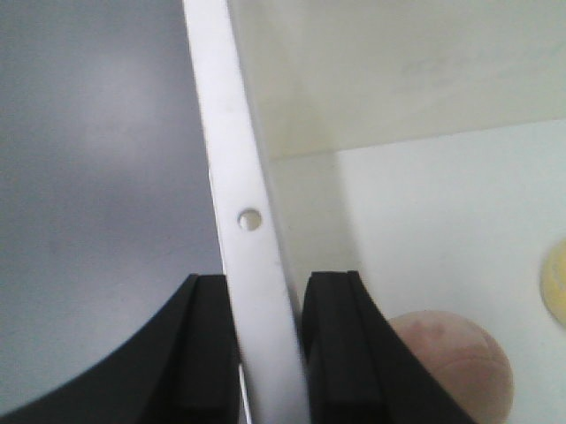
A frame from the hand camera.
(1) Range to point <215, 117> in centimeters?
Solution: 11.5 cm.
(2) Estimate, in the real 3D scene, the distance from point <437, 239> to point <215, 117>. In centimeters, please.
Solution: 27.8 cm.
(3) point <164, 321> vs point <437, 239>, which is further away
Solution: Point <437, 239>.
(4) From the camera's point of view, is point <477, 283> more than 70 cm away? Answer yes or no.
Solution: No.
(5) From point <352, 154>, how far is point <477, 283> in centimeters?
Solution: 13.8 cm.
(6) closer one? point <352, 154> / point <465, 409>
Solution: Point <465, 409>.
(7) Distance of point <409, 253> from the lens in centimeters?
Solution: 33.9 cm.
(8) Estimate the real-world distance between point <465, 409> and point <164, 321>. In centimeters, please.
Solution: 22.1 cm.
